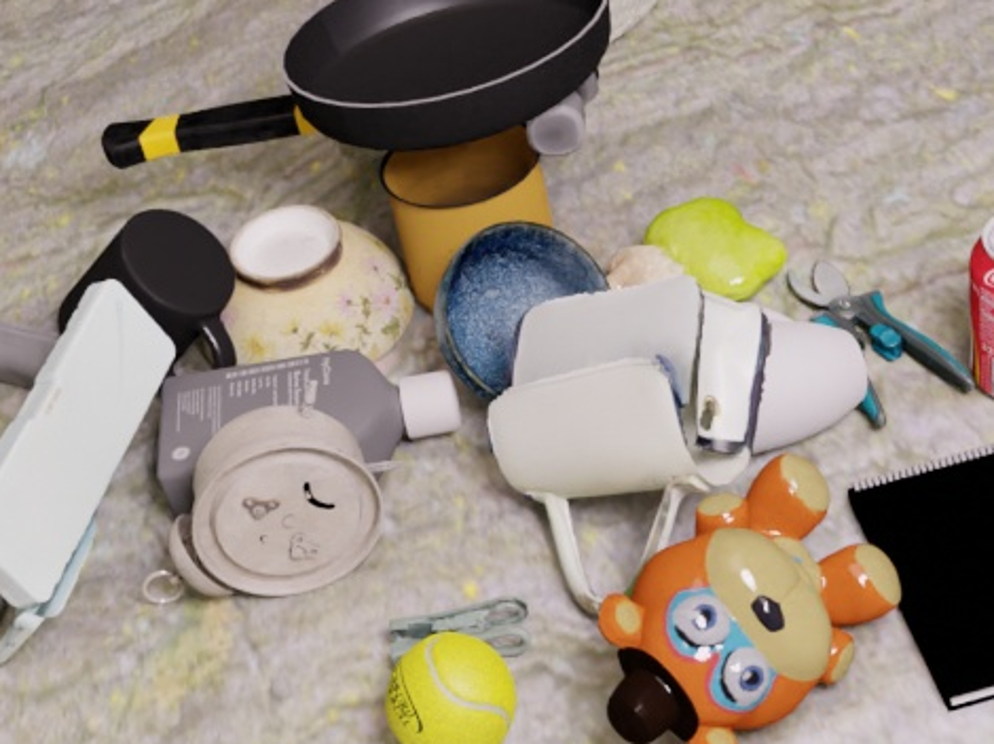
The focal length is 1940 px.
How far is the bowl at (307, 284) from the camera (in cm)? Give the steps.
Edge pixels: (223, 310), (417, 310)
Real size ~ 12.3 cm
Size in pixels = 417 - 223 = 194 px
Depth = focal length * real size / size in pixels = 1940 * 12.3 / 194 = 123.0 cm
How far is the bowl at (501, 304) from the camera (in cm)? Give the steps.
Edge pixels: (574, 240), (448, 367)
Real size ~ 10.7 cm
Size in pixels = sqrt((574 - 448)**2 + (367 - 240)**2) = 179 px
Depth = focal length * real size / size in pixels = 1940 * 10.7 / 179 = 116.0 cm
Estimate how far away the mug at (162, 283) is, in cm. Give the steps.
Edge pixels: (65, 295), (232, 294)
Real size ~ 10.3 cm
Size in pixels = sqrt((232 - 65)**2 + (295 - 294)**2) = 167 px
Depth = focal length * real size / size in pixels = 1940 * 10.3 / 167 = 119.7 cm
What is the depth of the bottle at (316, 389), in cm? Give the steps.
Edge pixels: (153, 457), (454, 383)
Real size ~ 18.3 cm
Size in pixels = sqrt((454 - 153)**2 + (457 - 383)**2) = 310 px
Depth = focal length * real size / size in pixels = 1940 * 18.3 / 310 = 114.5 cm
